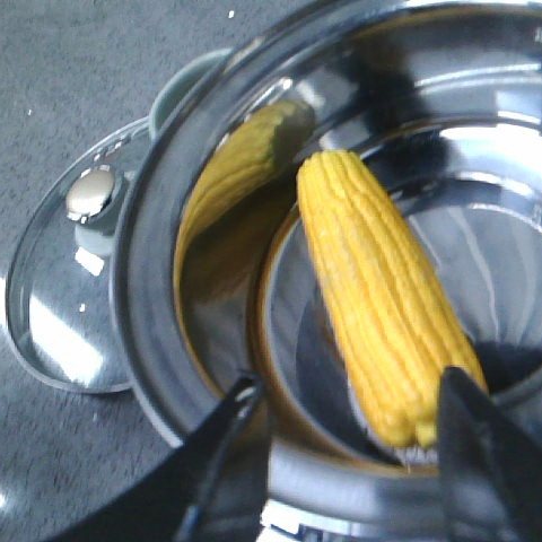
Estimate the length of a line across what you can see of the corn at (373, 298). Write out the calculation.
Real size ≈ 4.3 cm
Endpoints: (331, 320), (433, 269)
Size in pixels = √((433 - 331)² + (320 - 269)²) = 114 px
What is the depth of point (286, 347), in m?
0.27
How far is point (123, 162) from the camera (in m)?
0.44
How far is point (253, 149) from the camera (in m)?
0.26
